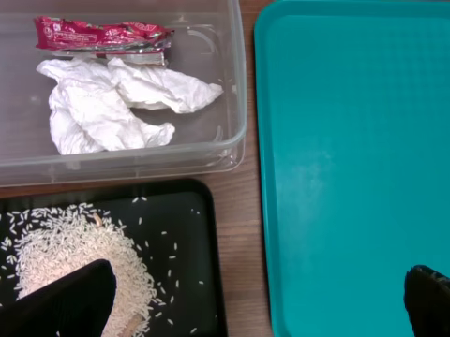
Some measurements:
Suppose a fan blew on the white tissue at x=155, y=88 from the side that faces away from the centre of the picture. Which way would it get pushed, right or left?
right
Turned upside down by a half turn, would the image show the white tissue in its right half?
yes
